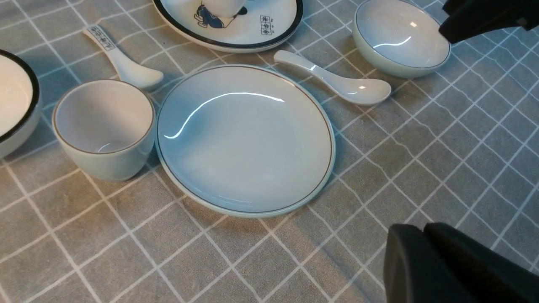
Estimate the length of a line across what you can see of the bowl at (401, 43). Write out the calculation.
Physical size ≈ 13.5 cm
Edge pixels: (355, 16), (445, 61)
Size in the image = √((445 − 355)² + (61 − 16)²) = 101 px
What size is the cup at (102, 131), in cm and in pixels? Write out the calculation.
Physical size ≈ 7.6 cm
Edge pixels: (73, 161), (142, 92)
Size in the image = √((142 − 73)² + (161 − 92)²) = 98 px
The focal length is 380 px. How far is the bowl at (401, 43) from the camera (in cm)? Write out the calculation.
Depth = focal length × physical size / size in the image = 380 × 13.5 / 101 = 50.8 cm
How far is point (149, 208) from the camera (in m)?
0.340
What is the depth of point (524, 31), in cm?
61.1
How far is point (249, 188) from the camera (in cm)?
36.2
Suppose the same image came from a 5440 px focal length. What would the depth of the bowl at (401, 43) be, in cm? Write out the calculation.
Depth = focal length × physical size / size in the image = 5440 × 13.5 / 101 = 727.1 cm
